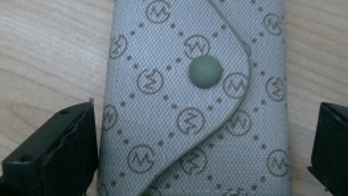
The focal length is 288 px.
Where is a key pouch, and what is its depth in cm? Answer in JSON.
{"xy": [196, 73], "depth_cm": 9.0}
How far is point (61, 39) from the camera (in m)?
0.120
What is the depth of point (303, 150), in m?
0.112
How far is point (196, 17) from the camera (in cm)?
9.5
